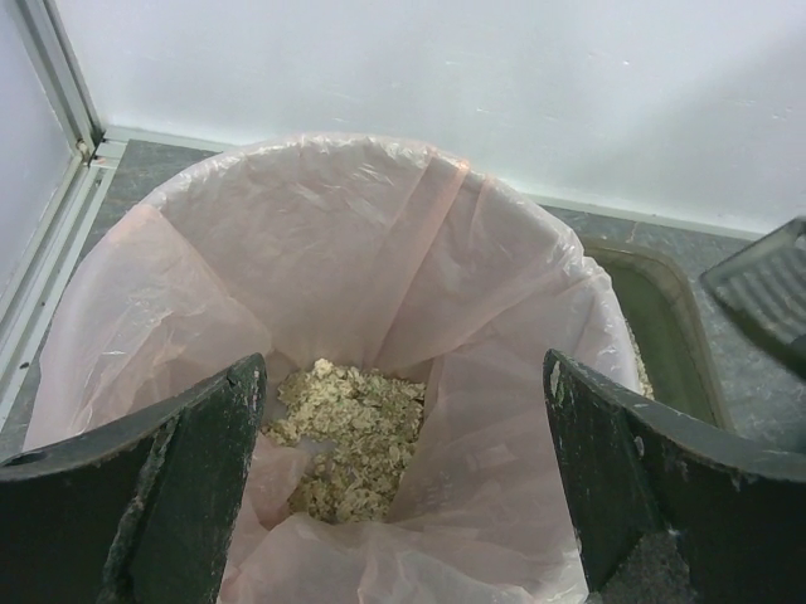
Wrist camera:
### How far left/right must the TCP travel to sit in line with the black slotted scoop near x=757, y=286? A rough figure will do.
23 cm right

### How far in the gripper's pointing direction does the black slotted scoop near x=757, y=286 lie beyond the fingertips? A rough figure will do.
Around 13 cm

